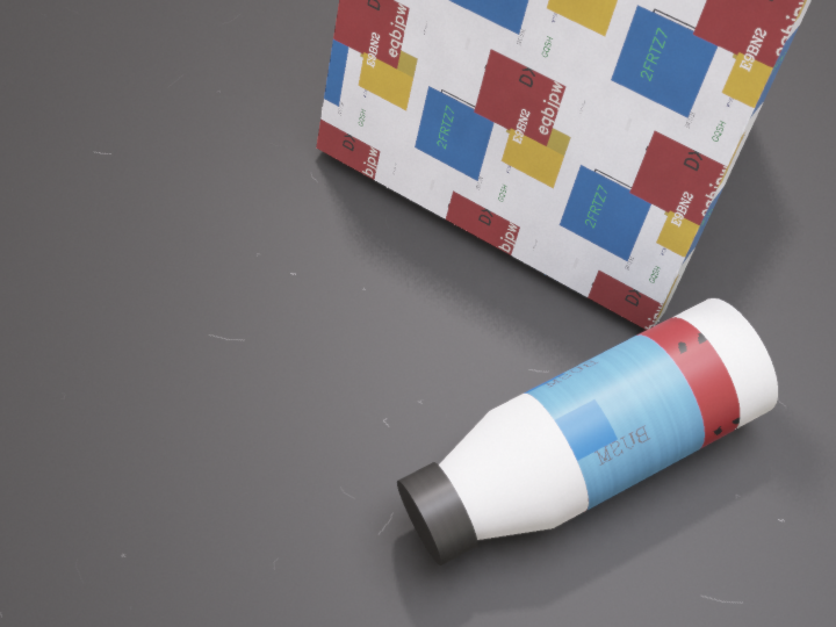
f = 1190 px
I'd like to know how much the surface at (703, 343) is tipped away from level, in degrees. 8
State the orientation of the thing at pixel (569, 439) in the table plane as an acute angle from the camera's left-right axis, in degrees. 28
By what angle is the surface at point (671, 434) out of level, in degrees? 52
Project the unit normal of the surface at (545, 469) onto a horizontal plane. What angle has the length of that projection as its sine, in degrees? 26
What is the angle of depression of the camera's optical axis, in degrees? 62
